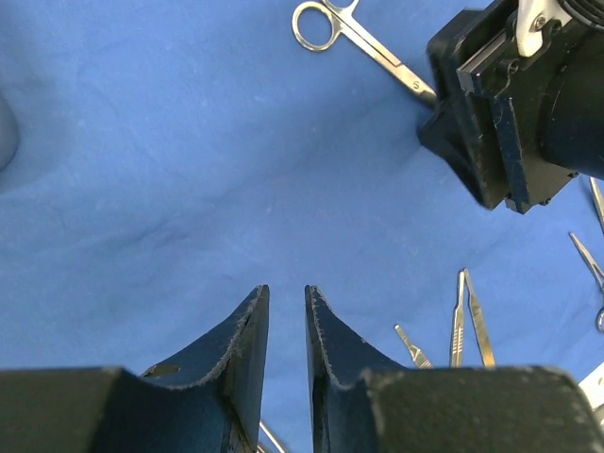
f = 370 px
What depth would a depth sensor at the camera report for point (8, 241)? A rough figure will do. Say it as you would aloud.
Eighteen centimetres.
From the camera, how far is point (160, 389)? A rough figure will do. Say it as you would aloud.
Four centimetres.
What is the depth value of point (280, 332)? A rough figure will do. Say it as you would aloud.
Twenty-four centimetres.
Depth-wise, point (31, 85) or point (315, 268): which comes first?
Point (31, 85).
